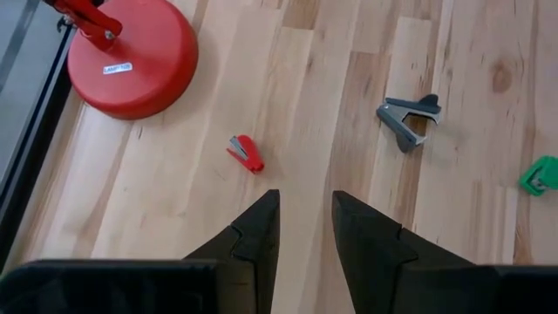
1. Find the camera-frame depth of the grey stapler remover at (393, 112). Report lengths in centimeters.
27.4 centimeters
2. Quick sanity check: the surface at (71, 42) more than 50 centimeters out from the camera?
no
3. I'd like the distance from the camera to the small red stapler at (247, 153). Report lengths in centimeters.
28.3 centimeters
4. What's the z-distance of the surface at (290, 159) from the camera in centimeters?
29.3 centimeters
